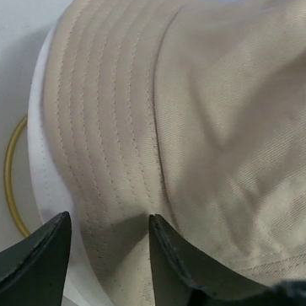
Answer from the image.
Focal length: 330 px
gripper approach offset of the white brim at 44,143	2 centimetres
the white brim at 44,143 side relative to gripper (left/right)	left
